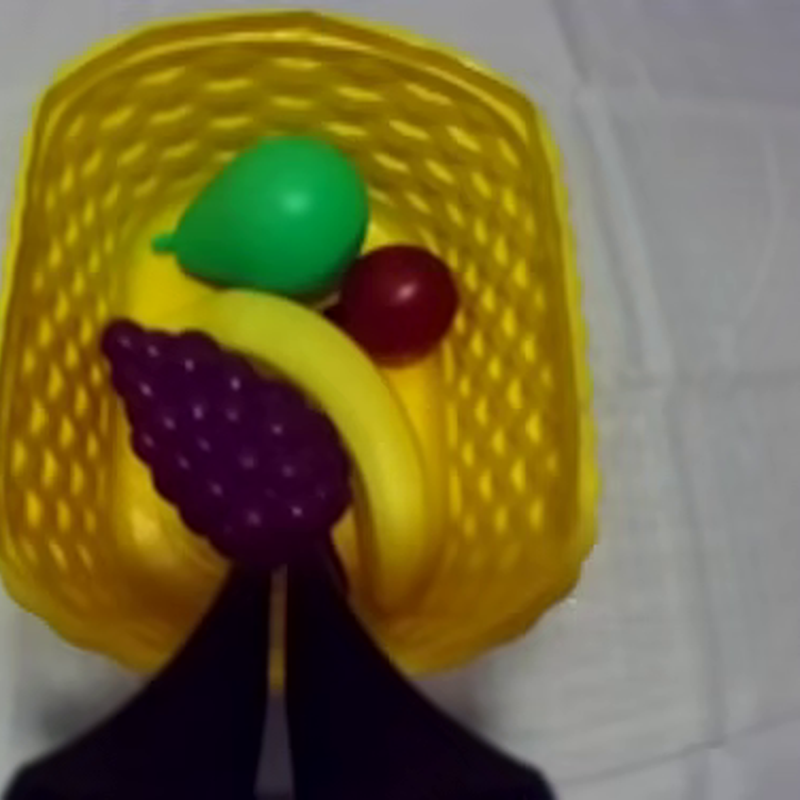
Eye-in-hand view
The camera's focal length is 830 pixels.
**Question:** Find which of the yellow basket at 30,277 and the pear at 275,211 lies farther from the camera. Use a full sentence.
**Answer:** Given the yellow basket at 30,277 and the pear at 275,211, the farther one from the lens is the pear.

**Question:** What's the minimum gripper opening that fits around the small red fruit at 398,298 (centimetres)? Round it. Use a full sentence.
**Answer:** The span of the small red fruit at 398,298 from edge to edge is 4 cm.

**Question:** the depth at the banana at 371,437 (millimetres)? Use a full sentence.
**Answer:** The z-distance from the camera to the banana at 371,437 is 291 mm.

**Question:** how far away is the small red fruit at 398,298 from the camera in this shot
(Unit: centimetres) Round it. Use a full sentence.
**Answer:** From where the picture was taken, the small red fruit at 398,298 is about 31 cm away.

